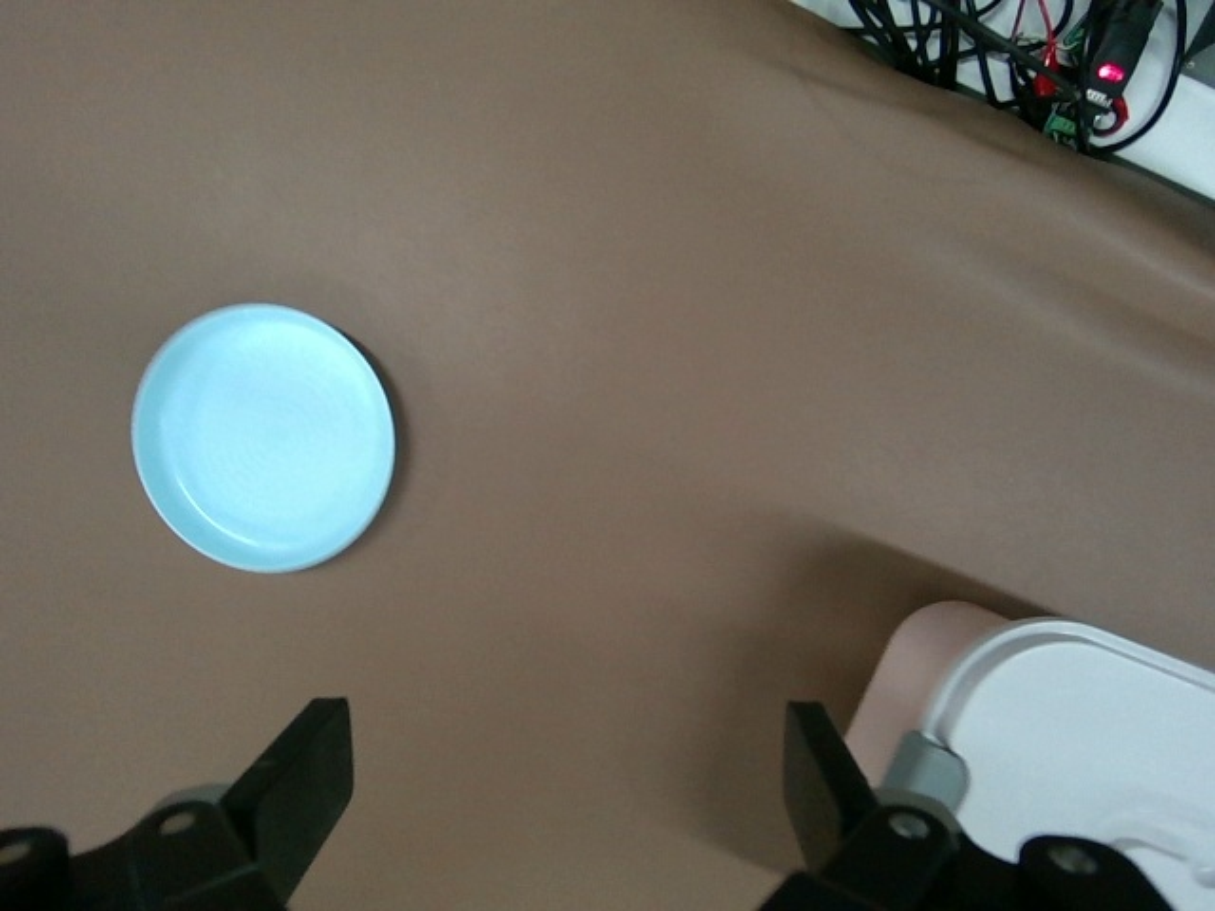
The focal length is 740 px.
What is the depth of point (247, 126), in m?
0.510
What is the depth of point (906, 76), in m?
0.495
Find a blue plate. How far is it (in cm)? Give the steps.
Location: (262, 441)
Opposite edges: (203, 318), (324, 559)
Apparent size = √((324 − 203)² + (559 − 318)²) = 270 px
Real size ≈ 18.8 cm
Distance from the camera = focal length × real size ÷ apparent size = 740 × 18.8 ÷ 270 = 51.5 cm
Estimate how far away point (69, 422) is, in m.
0.531
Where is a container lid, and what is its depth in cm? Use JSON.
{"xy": [1083, 729], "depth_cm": 37.4}
